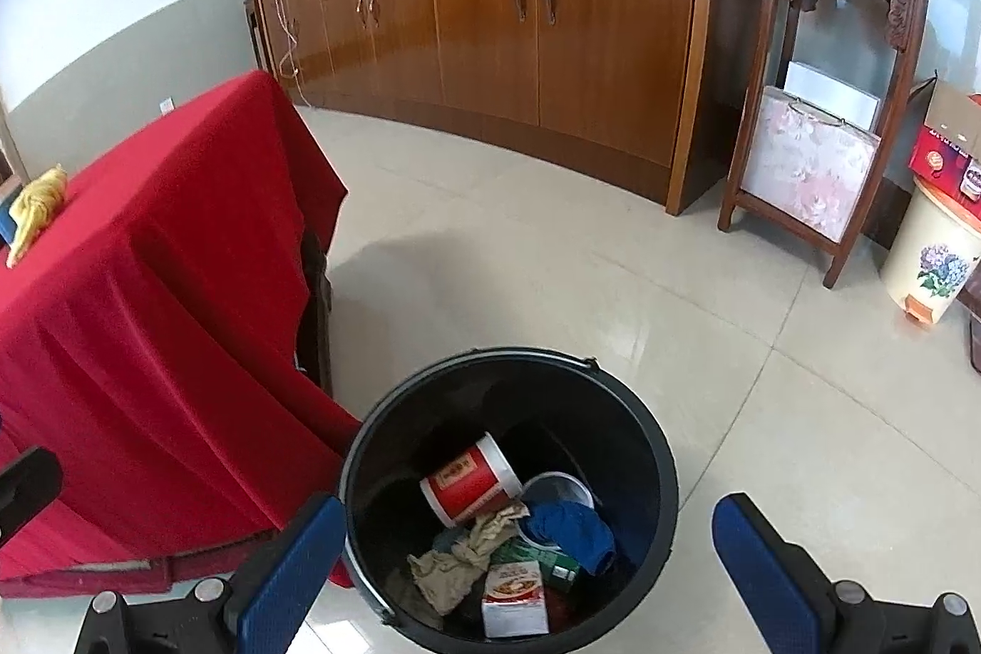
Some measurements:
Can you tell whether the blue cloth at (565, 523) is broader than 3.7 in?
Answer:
no
